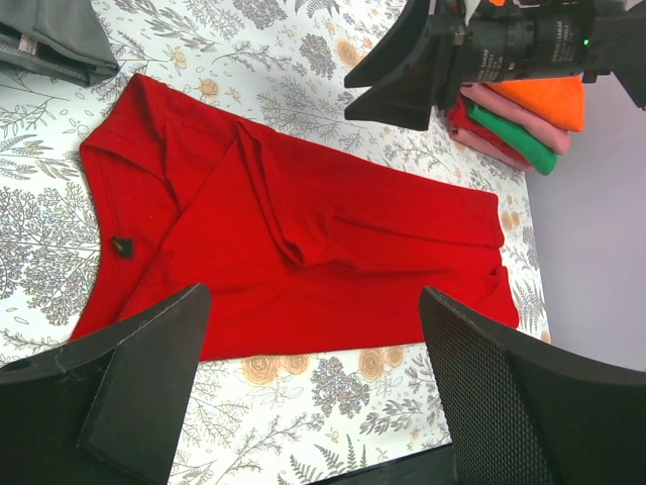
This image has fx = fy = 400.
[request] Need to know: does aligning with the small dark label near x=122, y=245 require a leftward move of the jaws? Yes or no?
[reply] yes
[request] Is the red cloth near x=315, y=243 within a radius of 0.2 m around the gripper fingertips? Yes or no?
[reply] no
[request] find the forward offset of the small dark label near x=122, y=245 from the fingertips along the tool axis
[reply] I'd say 4.6 in.
